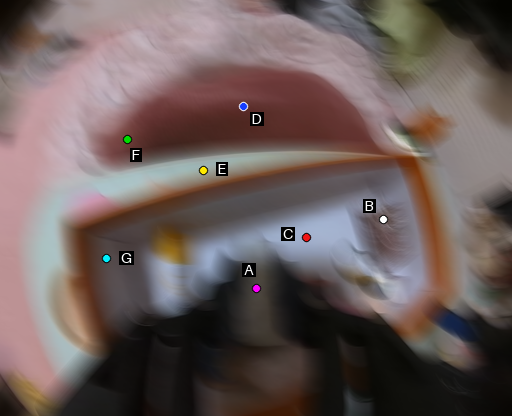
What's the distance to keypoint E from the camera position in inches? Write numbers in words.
Six inches.
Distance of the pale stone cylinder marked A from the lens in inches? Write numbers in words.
Four inches.
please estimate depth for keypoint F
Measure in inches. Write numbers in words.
Six inches.
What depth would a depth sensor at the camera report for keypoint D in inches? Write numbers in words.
Six inches.
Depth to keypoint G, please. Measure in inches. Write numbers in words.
Three inches.
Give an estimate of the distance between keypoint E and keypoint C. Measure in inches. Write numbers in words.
Four inches.
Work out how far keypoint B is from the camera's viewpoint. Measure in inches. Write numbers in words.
Six inches.
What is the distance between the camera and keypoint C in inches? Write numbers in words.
Six inches.
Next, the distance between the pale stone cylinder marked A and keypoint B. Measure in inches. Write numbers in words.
Five inches.
